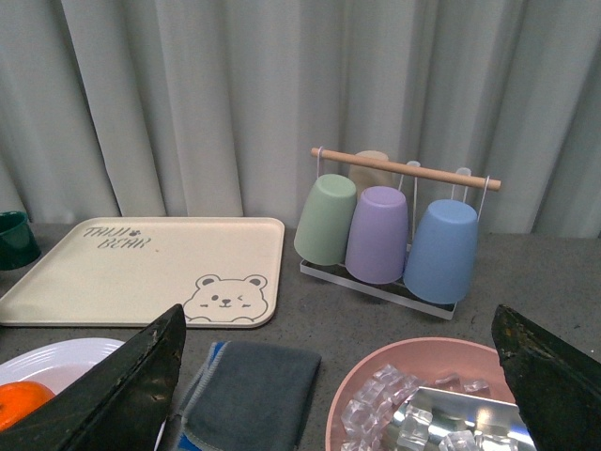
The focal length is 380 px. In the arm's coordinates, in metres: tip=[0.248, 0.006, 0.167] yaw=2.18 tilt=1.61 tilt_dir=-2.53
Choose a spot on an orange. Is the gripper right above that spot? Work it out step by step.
Orange: pixel (23, 396)
Where the gripper would land: below the picture
Error right in the picture ≈ -0.271 m
Error up in the picture ≈ 0.151 m
Picture right, in the arm's axes = (cos(yaw), sin(yaw)) = (cos(2.18), sin(2.18)) = (-0.572, 0.820)
Picture up, in the arm's axes = (-sin(yaw), cos(yaw)) = (-0.820, -0.572)
Move = error right × picture right + error up × picture up = -0.271 × (-0.572, 0.820) + 0.151 × (-0.820, -0.572) = (0.031, -0.309) m
Goal = tip + move = (0.248, 0.006) + (0.031, -0.309) = (0.279, -0.303) m
Length of the move = √(0.031² + (-0.309)²) = 0.311 m
Lined up (within 0.02 m)? 0.311 ≥ 0.02, so no
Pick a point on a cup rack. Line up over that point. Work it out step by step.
Cup rack: pixel (395, 291)
Where the gripper would land: below the picture
Error right in the picture ≈ 0.112 m
Error up in the picture ≈ 0.329 m
Picture right, in the arm's axes = (cos(yaw), sin(yaw)) = (cos(2.18), sin(2.18)) = (-0.572, 0.820)
Picture up, in the arm's axes = (-sin(yaw), cos(yaw)) = (-0.820, -0.572)
Move = error right × picture right + error up × picture up = 0.112 × (-0.572, 0.820) + 0.329 × (-0.820, -0.572) = (-0.334, -0.096) m
Goal = tip + move = (0.248, 0.006) + (-0.334, -0.096) = (-0.086, -0.090) m
Length of the move = √((-0.334)² + (-0.096)²) = 0.348 m
Already lined up (within 0.02 m)? 0.348 ≥ 0.02, so no
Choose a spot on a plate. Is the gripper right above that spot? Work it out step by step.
Plate: pixel (430, 357)
Where the gripper would land: below the picture
Error right in the picture ≈ 0.101 m
Error up in the picture ≈ 0.162 m
Picture right, in the arm's axes = (cos(yaw), sin(yaw)) = (cos(2.18), sin(2.18)) = (-0.572, 0.820)
Picture up, in the arm's axes = (-sin(yaw), cos(yaw)) = (-0.820, -0.572)
Move = error right × picture right + error up × picture up = 0.101 × (-0.572, 0.820) + 0.162 × (-0.820, -0.572) = (-0.191, -0.010) m
Goal = tip + move = (0.248, 0.006) + (-0.191, -0.010) = (0.057, -0.004) m
Length of the move = √((-0.191)² + (-0.010)²) = 0.191 m
Lined up (within 0.02 m)? 0.191 ≥ 0.02, so no
